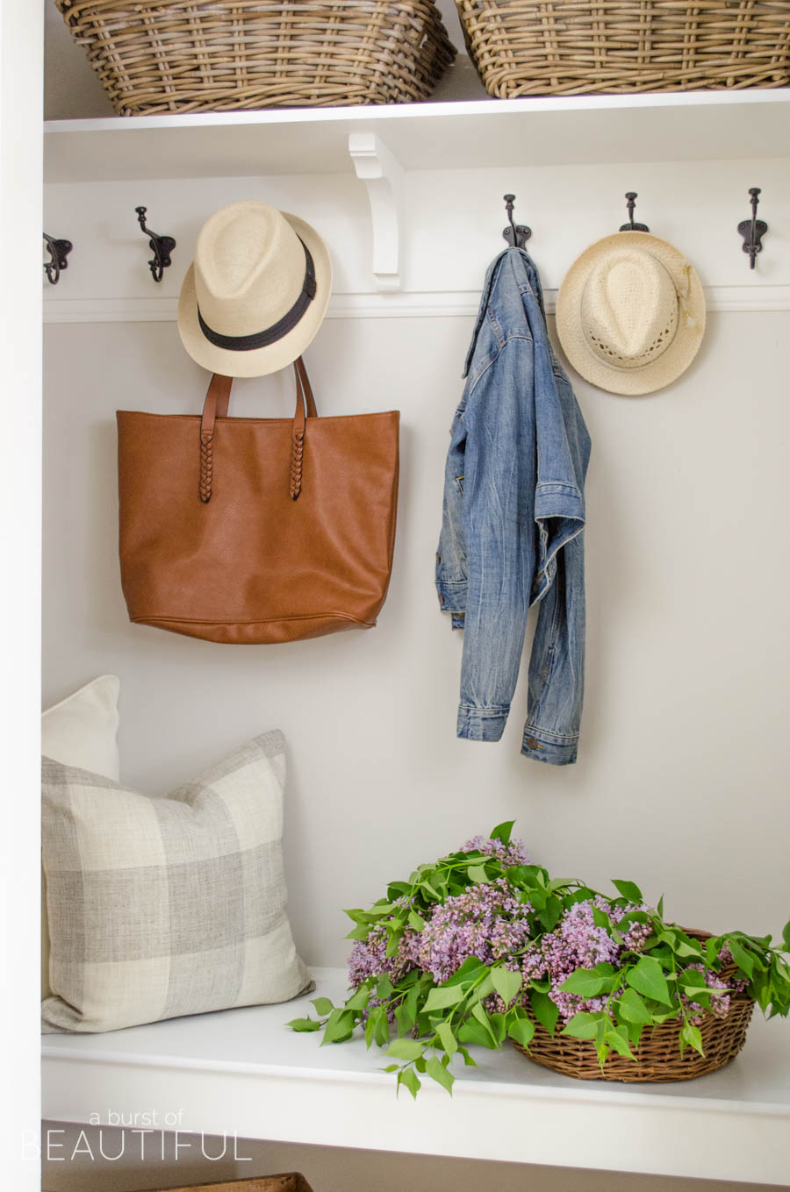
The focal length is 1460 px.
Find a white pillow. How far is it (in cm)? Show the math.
Pixel: (79, 749)
Edge pixels: (40, 995), (96, 680)
Size in the image = √((96 - 40)² + (995 - 680)²) = 320 px
Actual size ≈ 50.6 cm
Depth = focal length × actual size / size in the image = 1460 × 50.6 / 320 = 230.9 cm
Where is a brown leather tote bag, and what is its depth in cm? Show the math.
Pixel: (258, 518)
Edge pixels: (122, 525), (394, 514)
Size in the image = √((394 - 122)² + (525 - 514)²) = 272 px
Actual size ≈ 43.4 cm
Depth = focal length × actual size / size in the image = 1460 × 43.4 / 272 = 233.0 cm
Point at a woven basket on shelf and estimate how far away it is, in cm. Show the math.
Pixel: (651, 1045)
Edge pixels: (527, 1058), (747, 1026)
Size in the image = √((747 - 527)² + (1058 - 1026)²) = 222 px
Actual size ≈ 29.7 cm
Depth = focal length × actual size / size in the image = 1460 × 29.7 / 222 = 195.3 cm
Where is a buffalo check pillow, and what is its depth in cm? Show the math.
Pixel: (166, 894)
Edge pixels: (52, 1032), (283, 739)
Size in the image = √((283 - 52)² + (1032 - 739)²) = 373 px
Actual size ≈ 54.4 cm
Depth = focal length × actual size / size in the image = 1460 × 54.4 / 373 = 212.9 cm
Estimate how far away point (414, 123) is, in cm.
215.2
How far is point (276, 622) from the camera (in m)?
2.304
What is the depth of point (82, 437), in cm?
249.7
